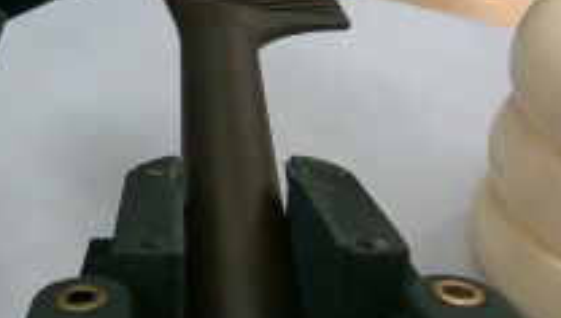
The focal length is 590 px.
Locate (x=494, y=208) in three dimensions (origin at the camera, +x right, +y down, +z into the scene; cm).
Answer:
(7.3, 1.8, 21.4)

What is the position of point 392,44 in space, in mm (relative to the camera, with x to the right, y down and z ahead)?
(66, -69, 382)

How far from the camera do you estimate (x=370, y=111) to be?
0.323 meters

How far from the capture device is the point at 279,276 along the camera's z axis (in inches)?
3.57

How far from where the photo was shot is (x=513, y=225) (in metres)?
0.204

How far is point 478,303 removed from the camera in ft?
0.242

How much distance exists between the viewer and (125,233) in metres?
0.077

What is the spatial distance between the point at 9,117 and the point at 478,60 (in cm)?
27.3

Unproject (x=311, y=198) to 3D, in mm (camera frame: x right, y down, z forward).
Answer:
(4, 6, 89)

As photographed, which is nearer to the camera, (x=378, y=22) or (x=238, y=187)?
(x=238, y=187)

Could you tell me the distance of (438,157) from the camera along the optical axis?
0.289 m

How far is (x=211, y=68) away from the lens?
125 millimetres

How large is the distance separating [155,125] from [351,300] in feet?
0.844

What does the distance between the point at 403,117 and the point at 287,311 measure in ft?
0.795

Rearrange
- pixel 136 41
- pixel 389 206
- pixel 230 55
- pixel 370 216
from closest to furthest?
pixel 370 216
pixel 230 55
pixel 389 206
pixel 136 41

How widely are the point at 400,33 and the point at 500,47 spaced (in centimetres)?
5.8

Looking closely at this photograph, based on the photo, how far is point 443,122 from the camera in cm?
31.1

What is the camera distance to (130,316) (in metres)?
0.065

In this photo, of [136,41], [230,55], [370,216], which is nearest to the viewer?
[370,216]

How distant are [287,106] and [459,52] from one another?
0.114 meters

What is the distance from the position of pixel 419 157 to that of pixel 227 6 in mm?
159

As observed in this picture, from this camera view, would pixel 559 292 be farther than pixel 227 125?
Yes

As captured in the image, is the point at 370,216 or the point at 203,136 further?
the point at 203,136
